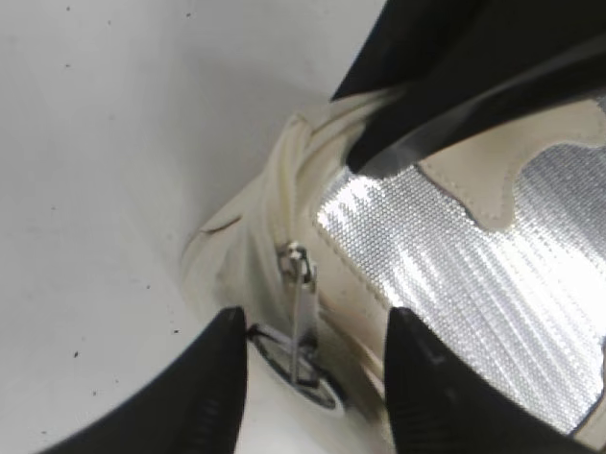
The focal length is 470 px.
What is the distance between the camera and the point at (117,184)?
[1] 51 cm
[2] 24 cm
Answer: 2
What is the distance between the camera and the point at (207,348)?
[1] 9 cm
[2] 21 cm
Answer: 1
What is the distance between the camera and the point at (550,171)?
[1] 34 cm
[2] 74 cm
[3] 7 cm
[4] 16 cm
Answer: 4
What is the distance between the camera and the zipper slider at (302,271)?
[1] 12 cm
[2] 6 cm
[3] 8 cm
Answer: 1
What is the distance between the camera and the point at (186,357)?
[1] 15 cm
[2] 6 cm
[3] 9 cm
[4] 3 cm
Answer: 3
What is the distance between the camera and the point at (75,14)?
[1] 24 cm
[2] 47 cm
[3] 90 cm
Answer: 1
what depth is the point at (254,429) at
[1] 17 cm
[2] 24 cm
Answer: 2
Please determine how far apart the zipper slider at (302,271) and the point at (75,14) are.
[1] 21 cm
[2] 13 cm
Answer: 1
